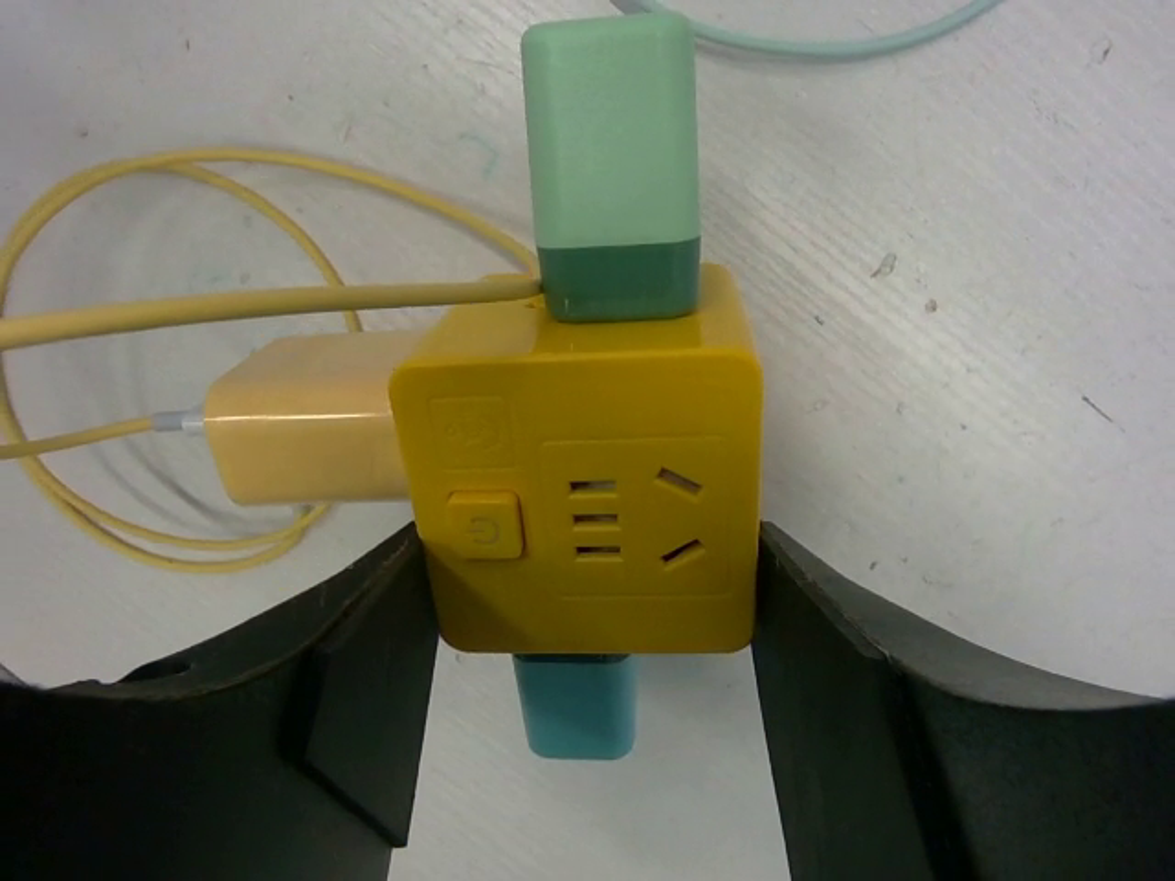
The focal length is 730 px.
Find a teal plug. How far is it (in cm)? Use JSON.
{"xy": [577, 707], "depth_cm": 14.8}
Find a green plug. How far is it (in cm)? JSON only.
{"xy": [612, 155], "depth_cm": 10.8}
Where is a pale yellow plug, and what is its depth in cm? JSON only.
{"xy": [303, 441], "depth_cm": 13.2}
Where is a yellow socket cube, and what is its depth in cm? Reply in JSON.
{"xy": [588, 489], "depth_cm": 11.7}
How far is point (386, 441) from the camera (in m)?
0.131
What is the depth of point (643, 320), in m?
0.119
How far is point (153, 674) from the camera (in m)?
0.075
